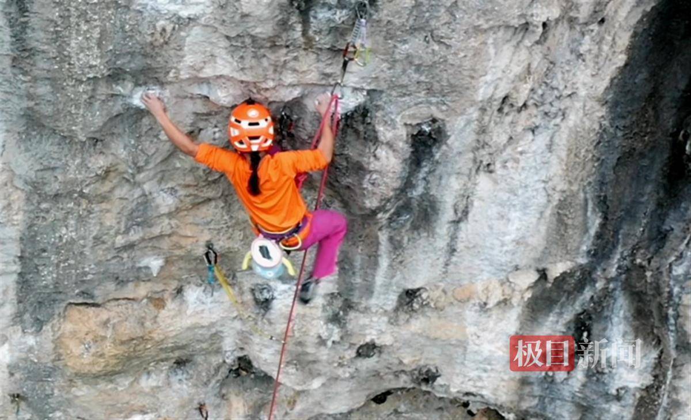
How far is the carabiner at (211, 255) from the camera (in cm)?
445.3
